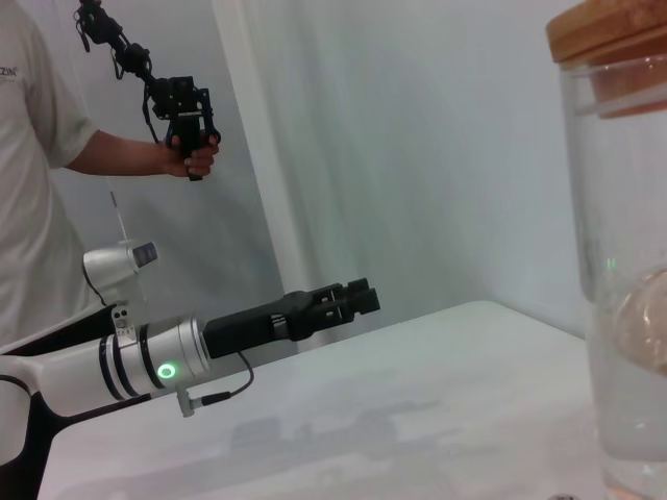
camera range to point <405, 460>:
20 inches
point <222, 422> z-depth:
25 inches
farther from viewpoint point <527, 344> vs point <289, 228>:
Point <289, 228>
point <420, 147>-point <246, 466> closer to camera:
Point <246, 466>
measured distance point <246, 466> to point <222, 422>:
4 inches
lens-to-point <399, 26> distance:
33 inches
